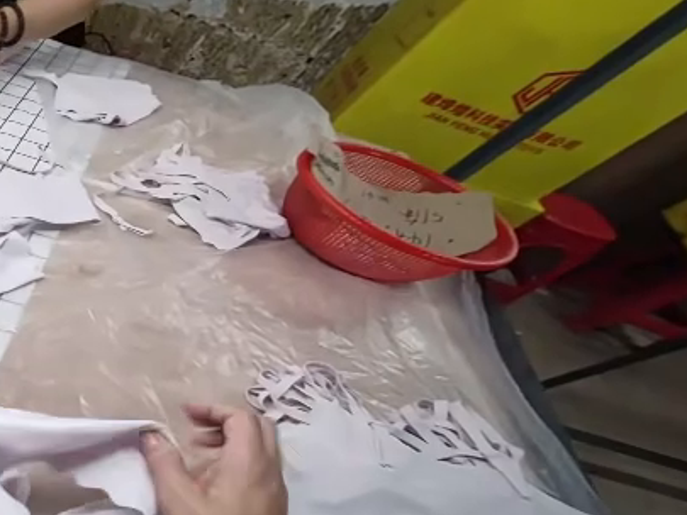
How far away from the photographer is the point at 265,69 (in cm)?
209.4

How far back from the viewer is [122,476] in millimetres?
295

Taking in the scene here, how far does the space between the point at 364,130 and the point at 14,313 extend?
1.55m

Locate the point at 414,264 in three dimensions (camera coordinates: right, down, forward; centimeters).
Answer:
(8.2, 1.4, 87.5)

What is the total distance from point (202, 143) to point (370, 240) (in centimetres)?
33.1

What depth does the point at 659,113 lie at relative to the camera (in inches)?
92.74

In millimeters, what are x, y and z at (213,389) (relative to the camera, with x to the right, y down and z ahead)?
(-100, 162, 524)

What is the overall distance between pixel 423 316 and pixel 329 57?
1558 mm

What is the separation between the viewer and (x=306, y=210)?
82.0 centimetres

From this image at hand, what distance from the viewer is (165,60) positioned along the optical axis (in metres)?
1.97

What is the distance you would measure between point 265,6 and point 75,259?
5.695 feet

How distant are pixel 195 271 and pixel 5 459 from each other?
15.93 inches

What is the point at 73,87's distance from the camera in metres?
0.87

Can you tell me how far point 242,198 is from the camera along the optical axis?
80.2 cm

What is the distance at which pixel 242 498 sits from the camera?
284 mm

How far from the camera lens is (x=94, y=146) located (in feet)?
2.50

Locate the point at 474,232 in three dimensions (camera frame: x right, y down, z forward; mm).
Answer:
(157, -39, 983)
